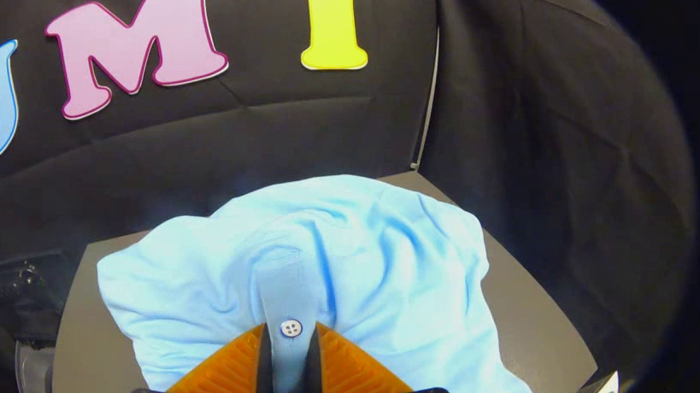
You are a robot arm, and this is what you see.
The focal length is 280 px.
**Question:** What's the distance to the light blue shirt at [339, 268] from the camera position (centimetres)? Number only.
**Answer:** 16.3

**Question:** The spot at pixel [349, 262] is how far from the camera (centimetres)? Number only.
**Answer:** 16.8

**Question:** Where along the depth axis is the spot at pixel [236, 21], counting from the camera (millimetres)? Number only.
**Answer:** 411

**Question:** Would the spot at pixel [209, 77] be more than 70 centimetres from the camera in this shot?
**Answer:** No.

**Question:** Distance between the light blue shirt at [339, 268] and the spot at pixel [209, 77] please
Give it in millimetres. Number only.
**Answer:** 507

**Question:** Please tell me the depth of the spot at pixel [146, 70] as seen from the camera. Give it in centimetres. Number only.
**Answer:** 37.8

